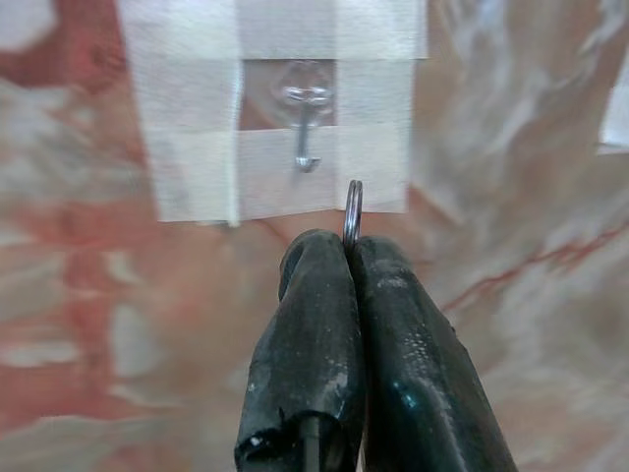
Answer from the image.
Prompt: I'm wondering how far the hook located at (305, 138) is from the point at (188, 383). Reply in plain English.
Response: The direct distance between the point at (188, 383) and the hook located at (305, 138) works out to 12 centimetres.

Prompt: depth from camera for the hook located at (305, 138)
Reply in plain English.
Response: Looking through the camera, the hook located at (305, 138) is about 15 centimetres away.

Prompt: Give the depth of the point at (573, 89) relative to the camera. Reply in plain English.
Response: In this image, the depth of the point at (573, 89) is roughly 19 centimetres.

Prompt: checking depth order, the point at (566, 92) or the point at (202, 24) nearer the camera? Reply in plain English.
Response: In the depth comparison of the point at (566, 92) and the point at (202, 24), the closer one is the point at (202, 24).

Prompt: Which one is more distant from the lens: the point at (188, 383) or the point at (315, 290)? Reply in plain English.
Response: Checking the point at (188, 383) against the point at (315, 290), the farther from the camera turns out to be the point at (188, 383).

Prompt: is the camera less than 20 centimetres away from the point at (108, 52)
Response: Yes

